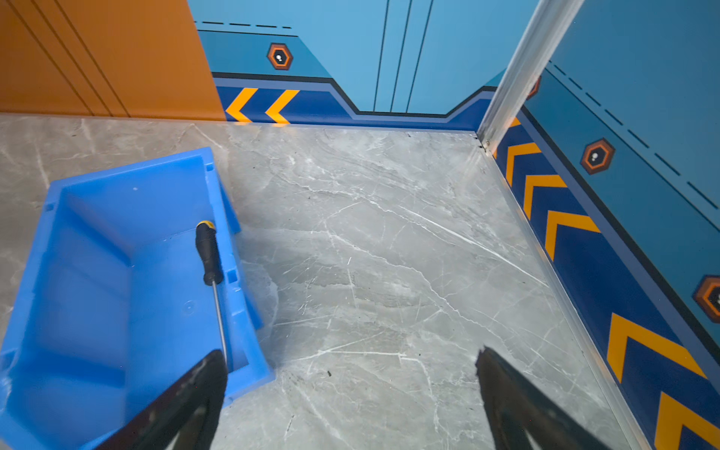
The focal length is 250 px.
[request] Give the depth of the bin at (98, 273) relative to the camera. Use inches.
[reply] 10.0
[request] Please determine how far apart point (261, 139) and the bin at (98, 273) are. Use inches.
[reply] 12.7
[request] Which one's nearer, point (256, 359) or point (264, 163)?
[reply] point (256, 359)
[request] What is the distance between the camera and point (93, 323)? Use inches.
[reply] 9.0
